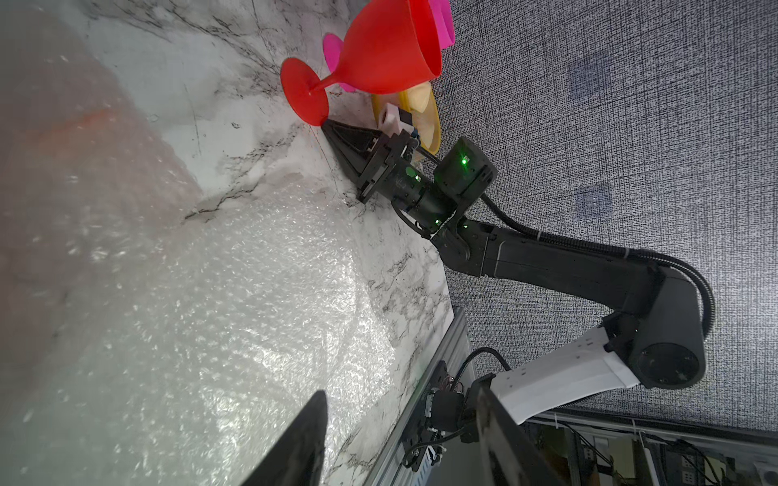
Measured at the fingertips, my distance to the bubble wrap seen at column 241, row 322 is 19 cm.
